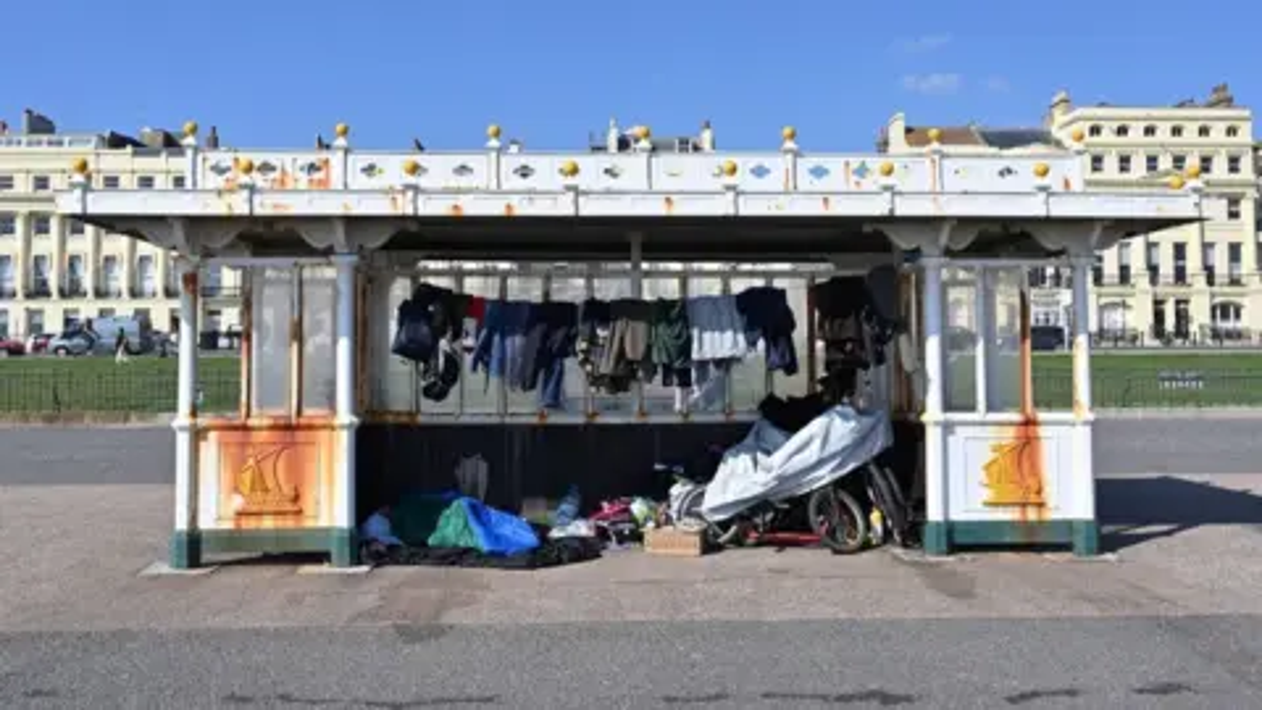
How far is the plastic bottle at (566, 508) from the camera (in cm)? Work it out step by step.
Edges: (571, 486), (564, 526)
Real span ≈ 37.5 cm
Span in pixels = √((571 − 564)² + (526 − 486)²) = 41 px
Focal length ≈ 1100 px
Depth = focal length × real span ÷ span in pixels = 1100 × 37.5 ÷ 41 = 1006.1 cm
